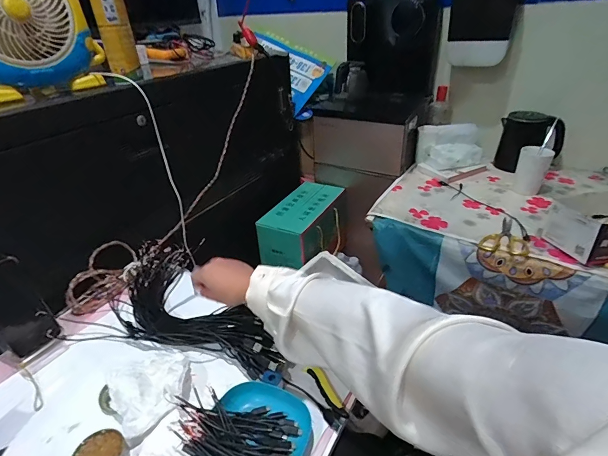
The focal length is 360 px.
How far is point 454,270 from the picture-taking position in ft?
2.831

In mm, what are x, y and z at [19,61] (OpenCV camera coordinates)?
(-533, -311, 671)

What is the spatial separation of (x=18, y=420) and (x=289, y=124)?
1000mm

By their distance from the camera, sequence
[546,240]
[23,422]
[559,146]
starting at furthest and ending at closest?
1. [559,146]
2. [546,240]
3. [23,422]

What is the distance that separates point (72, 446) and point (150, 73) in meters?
0.996

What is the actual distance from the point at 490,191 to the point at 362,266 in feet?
1.677

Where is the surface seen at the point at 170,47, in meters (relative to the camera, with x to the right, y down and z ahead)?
(-0.409, -0.551, 1.095)

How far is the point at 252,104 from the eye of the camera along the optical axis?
1119mm

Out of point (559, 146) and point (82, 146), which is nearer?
point (82, 146)

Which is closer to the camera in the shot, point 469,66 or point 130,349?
point 130,349

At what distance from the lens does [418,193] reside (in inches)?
40.62

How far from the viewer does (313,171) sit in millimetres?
1310

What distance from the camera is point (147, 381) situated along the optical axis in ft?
1.854

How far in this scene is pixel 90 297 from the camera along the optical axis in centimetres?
73.2

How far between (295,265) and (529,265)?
1.999 ft

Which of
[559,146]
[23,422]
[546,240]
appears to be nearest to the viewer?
[23,422]

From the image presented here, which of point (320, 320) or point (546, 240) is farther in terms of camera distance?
point (546, 240)

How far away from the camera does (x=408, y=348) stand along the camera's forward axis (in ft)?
1.140

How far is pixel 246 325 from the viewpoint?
598 mm

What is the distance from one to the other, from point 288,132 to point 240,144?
0.178 meters

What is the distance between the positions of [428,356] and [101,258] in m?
0.711

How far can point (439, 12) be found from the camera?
1.058 m

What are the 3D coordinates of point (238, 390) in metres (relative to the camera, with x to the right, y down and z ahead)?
(-0.097, 0.240, 0.528)
